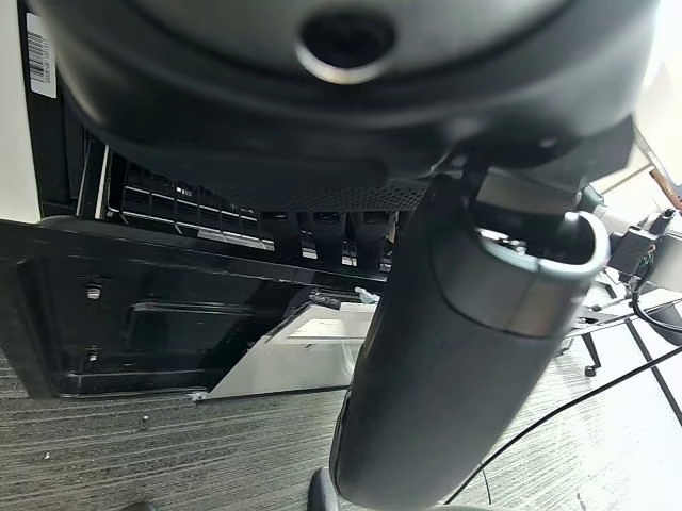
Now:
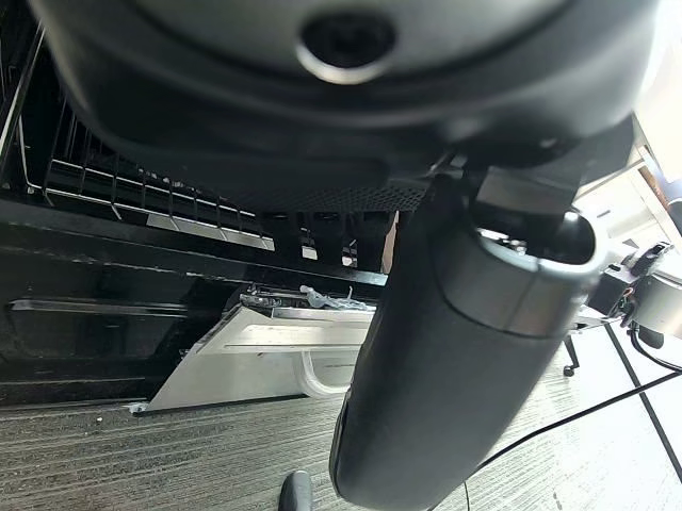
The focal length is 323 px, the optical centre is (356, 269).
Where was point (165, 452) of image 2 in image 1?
[204, 448]
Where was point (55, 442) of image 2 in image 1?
[108, 438]
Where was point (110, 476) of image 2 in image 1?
[156, 469]
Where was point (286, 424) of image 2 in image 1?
[312, 422]
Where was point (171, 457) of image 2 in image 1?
[209, 452]
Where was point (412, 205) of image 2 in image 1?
on the gripper
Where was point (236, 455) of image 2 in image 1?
[267, 451]
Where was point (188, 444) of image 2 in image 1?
[224, 440]
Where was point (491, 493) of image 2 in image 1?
[513, 492]
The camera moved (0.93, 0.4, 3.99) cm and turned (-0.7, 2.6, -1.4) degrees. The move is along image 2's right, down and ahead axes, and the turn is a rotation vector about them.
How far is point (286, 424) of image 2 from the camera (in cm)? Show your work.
Same point in image 1: (312, 422)
Lens distortion: small
With the camera's turn undone = (312, 422) rotated by (0.7, -2.6, 1.4) degrees = (294, 417)
Disparity in x = 294 - 286 = 8 px, too small to triangulate
Depth by eye ≈ 70.9 cm
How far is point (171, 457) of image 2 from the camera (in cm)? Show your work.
Same point in image 1: (209, 452)
Lens distortion: small
With the camera's turn undone = (209, 452) rotated by (0.7, -2.6, 1.4) degrees = (188, 447)
Disparity in x = 188 - 171 = 17 px
Pixels from centre = 188 - 356 = -168 px
Depth = (focal length · move right - pixels from centre · move ahead) / disparity = (323 · 0.93 - (-168) · 3.99) / 17 = (300.39 - (-670.32)) / 17 = 970.71 / 17 = 57.1 cm
